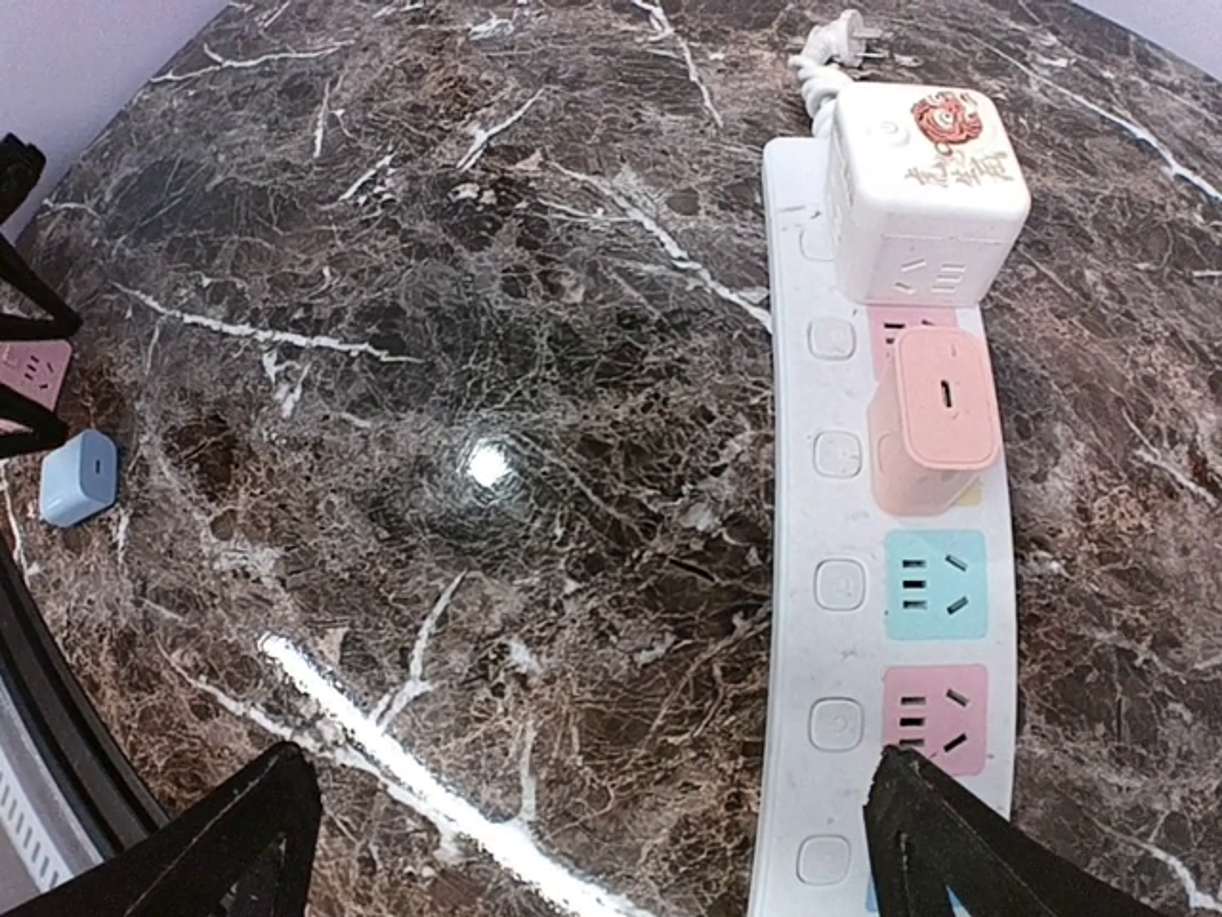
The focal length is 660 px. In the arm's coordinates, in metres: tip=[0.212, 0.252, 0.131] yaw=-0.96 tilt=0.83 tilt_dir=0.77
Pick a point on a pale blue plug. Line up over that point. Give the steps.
Pale blue plug: at (79, 488)
Spot straight below the gripper: (659, 744)
Error right in the picture ≈ -0.289 m
Error up in the picture ≈ 0.097 m
Picture right, in the arm's axes = (cos(yaw), sin(yaw)) = (cos(-0.96), sin(-0.96)) = (0.574, -0.819)
Picture up, in the arm's axes = (-sin(yaw), cos(yaw)) = (0.819, 0.574)
Move = error right * picture right + error up * picture up = -0.289 * (0.574, -0.819) + 0.097 * (0.819, 0.574) = (-0.086, 0.292) m
Goal = tip + move = (0.212, 0.252) + (-0.086, 0.292) = (0.126, 0.544) m
Length of the move = sqrt((-0.086)^2 + 0.292^2) = 0.304 m
Lined up to begin with (within 0.02 m)? 0.304 >= 0.02, so no
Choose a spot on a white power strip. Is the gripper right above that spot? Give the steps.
White power strip: at (867, 677)
Spot straight below the gripper: (659, 744)
Error right in the picture ≈ 0.064 m
Error up in the picture ≈ 0.019 m
Picture right, in the arm's axes = (cos(yaw), sin(yaw)) = (cos(-0.96), sin(-0.96)) = (0.574, -0.819)
Picture up, in the arm's axes = (-sin(yaw), cos(yaw)) = (0.819, 0.574)
Move = error right * picture right + error up * picture up = 0.064 * (0.574, -0.819) + 0.019 * (0.819, 0.574) = (0.052, -0.042) m
Goal = tip + move = (0.212, 0.252) + (0.052, -0.042) = (0.264, 0.210) m
Length of the move = sqrt(0.052^2 + (-0.042)^2) = 0.067 m
Lined up (within 0.02 m)? 0.067 >= 0.02, so no
